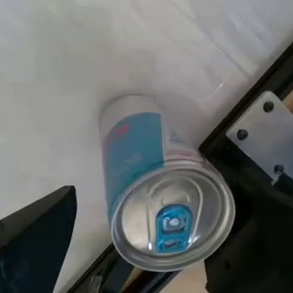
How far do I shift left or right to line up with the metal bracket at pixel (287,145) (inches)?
4.6in to the right
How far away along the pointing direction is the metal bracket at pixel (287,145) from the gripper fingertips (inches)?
~5.1in
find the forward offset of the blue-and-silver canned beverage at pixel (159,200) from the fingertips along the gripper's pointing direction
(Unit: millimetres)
~15mm
